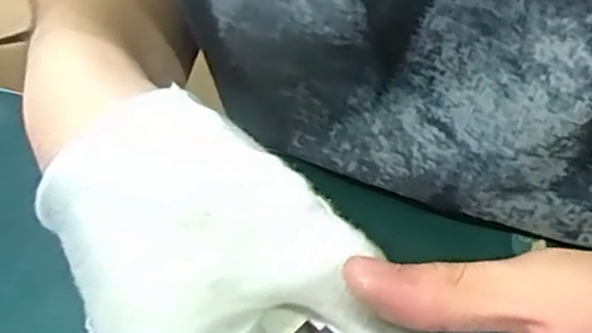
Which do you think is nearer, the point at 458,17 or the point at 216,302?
the point at 216,302

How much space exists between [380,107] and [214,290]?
0.414 feet

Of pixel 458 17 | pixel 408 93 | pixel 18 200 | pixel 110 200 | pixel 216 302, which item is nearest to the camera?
pixel 216 302

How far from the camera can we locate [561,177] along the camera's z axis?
257 millimetres

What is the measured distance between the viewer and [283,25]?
25.0 cm

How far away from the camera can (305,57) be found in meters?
0.270

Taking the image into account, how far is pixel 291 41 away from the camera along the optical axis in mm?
258

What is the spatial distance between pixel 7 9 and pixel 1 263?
850mm

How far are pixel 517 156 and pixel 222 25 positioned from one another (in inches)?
4.73

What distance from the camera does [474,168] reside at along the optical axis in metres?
0.266

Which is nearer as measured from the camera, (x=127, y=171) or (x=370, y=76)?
(x=127, y=171)

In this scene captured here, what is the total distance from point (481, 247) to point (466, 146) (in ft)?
0.208

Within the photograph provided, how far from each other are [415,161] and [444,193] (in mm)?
19

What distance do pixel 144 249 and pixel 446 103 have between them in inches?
5.00

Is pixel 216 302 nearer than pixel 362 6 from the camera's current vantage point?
Yes

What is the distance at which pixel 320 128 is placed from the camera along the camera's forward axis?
1.050 ft

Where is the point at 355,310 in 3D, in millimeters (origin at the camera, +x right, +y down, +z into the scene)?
(17, 41, 191)

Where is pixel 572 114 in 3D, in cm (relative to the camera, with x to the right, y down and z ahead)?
(9.5, -1.9, 22.2)

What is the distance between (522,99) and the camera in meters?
0.233

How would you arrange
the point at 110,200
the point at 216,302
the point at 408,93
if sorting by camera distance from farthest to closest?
the point at 408,93
the point at 110,200
the point at 216,302

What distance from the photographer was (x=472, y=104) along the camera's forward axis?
0.251 m

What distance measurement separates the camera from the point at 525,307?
0.551 ft

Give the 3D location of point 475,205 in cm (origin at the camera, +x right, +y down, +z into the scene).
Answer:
(7.9, 1.7, 28.8)
